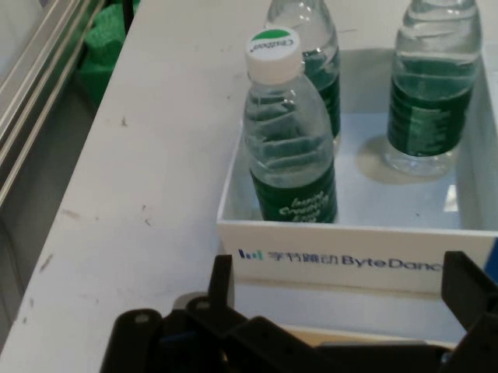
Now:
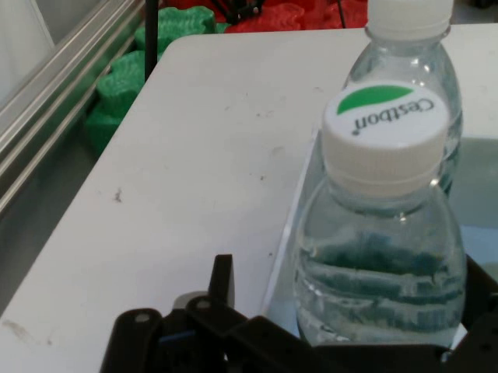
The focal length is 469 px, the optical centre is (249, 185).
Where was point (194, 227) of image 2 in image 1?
[183, 136]
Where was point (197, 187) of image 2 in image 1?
[181, 109]
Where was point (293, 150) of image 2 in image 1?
hidden
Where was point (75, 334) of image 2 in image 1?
[113, 211]
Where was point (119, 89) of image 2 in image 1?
[104, 40]
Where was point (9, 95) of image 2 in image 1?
[15, 55]
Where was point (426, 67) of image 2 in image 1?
[307, 7]
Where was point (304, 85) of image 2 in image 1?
[256, 22]
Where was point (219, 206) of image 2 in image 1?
[199, 120]
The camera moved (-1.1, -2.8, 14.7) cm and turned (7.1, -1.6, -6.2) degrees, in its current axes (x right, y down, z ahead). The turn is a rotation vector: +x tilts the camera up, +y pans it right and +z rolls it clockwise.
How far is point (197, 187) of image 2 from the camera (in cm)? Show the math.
Match in image 1: (181, 109)
Lens distortion: small
Corrected for the turn = (181, 109) rotated by (-7.1, 1.6, 6.2) degrees = (200, 162)
Disparity in y = 162 − 187 = -25 px
Pixels from centre = 162 − 185 = -23 px
Depth = (focal length × move down − pixels from centre × move ahead) / disparity = (469 × (-2.8) − (-23) × 14.7) / (-25) = (-1313.2 − (-338.1)) / (-25) = -975.1 / (-25) = 39.0 cm
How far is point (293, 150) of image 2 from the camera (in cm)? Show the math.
Match in image 1: hidden, so can't triangulate
Depth by eye ≈ 41.3 cm
